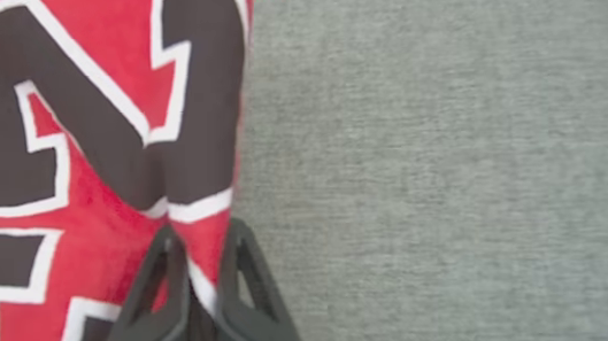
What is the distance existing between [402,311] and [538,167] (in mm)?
52

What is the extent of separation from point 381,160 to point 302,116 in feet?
0.079

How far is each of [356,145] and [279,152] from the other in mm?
20

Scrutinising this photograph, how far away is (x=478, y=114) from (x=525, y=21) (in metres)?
0.034

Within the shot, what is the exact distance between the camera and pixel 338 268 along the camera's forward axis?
14.7 cm

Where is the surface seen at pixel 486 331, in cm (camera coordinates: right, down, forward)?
(4.2, 3.8, 14.3)

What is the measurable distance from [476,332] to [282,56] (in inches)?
3.50

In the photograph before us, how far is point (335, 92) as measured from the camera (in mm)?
166

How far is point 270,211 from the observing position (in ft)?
0.496

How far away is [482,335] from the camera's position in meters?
0.143

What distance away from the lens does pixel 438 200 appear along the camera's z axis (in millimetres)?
155

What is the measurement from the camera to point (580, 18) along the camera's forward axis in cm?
17.9

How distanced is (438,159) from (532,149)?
24 millimetres

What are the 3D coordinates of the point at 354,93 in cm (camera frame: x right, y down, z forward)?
(1.3, -2.1, 16.6)

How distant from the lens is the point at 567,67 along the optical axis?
17.2cm

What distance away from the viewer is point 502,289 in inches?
5.79

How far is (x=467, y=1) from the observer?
0.590 feet

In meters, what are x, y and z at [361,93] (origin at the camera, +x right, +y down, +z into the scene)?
(0.015, -0.021, 0.166)
